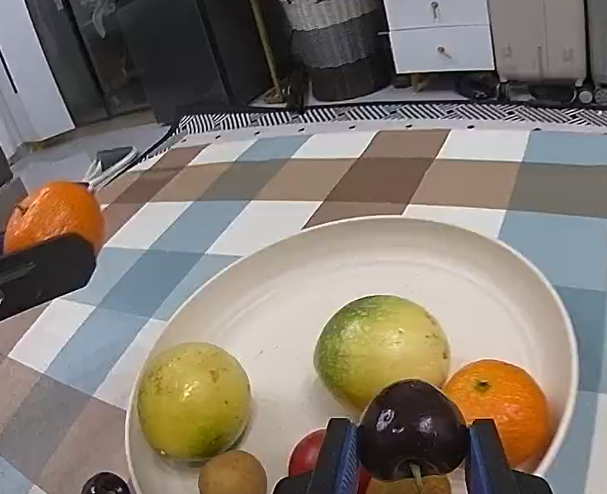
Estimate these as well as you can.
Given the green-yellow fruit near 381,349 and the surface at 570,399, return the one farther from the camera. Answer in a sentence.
The green-yellow fruit near 381,349 sits farther back.

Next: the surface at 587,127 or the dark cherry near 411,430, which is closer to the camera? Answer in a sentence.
It looks like the dark cherry near 411,430 is nearer.

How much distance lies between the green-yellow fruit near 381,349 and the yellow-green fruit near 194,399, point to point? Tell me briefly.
3.1 inches or so.

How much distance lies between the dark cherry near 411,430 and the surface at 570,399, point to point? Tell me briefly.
Best guess: 3.0 inches.

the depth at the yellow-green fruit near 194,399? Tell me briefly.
7.7 inches from the camera.

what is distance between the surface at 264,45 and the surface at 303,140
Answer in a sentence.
The distance is about 68.6 inches.

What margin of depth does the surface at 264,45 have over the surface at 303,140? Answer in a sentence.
The surface at 264,45 is 61.5 inches farther back.

